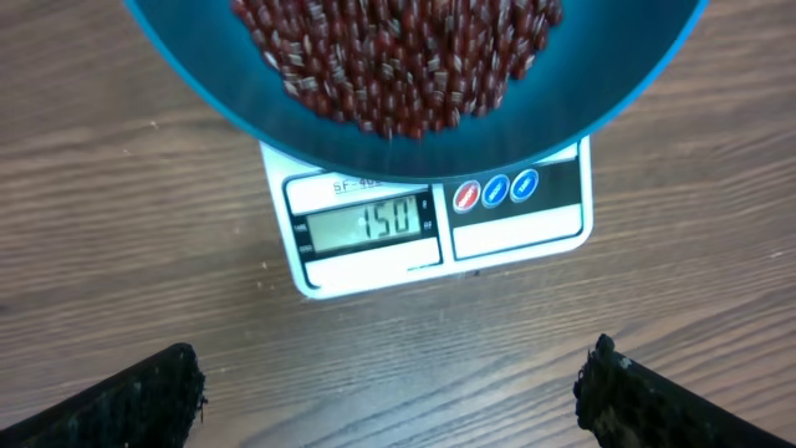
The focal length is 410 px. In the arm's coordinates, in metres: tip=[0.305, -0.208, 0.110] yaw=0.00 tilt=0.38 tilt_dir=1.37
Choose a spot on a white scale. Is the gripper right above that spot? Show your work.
White scale: pixel (377, 234)
Going straight down, the gripper lands at: (380, 274)
Offset right in the picture ≈ -0.002 m
Offset up in the picture ≈ 0.020 m
Picture right, in the arm's axes = (cos(yaw), sin(yaw)) = (cos(0.00), sin(0.00)) = (1.000, 0.000)
Picture up, in the arm's axes = (-sin(yaw), cos(yaw)) = (0.000, 1.000)
Move = offset right × picture right + offset up × picture up = -0.002 × (1.000, 0.000) + 0.020 × (0.000, 1.000) = (-0.002, 0.020) m
Goal = tip + move = (0.305, -0.208) + (-0.002, 0.020) = (0.303, -0.188) m
Length of the move = √((-0.002)² + 0.020²) = 0.02010 m
Lined up (within 0.02 m)? 0.02010 ≥ 0.02, so no
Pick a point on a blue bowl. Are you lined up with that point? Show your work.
Blue bowl: pixel (617, 37)
Going straight down, the gripper lands at: (380, 274)
Offset right in the picture ≈ 0.073 m
Offset up in the picture ≈ 0.091 m
Picture right, in the arm's axes = (cos(yaw), sin(yaw)) = (cos(0.00), sin(0.00)) = (1.000, 0.000)
Picture up, in the arm's axes = (-sin(yaw), cos(yaw)) = (0.000, 1.000)
Move = offset right × picture right + offset up × picture up = 0.073 × (1.000, 0.000) + 0.091 × (0.000, 1.000) = (0.073, 0.091) m
Goal = tip + move = (0.305, -0.208) + (0.073, 0.091) = (0.378, -0.117) m
Length of the move = √(0.073² + 0.091²) = 0.117 m
Lined up (within 0.02 m)? 0.117 ≥ 0.02, so no
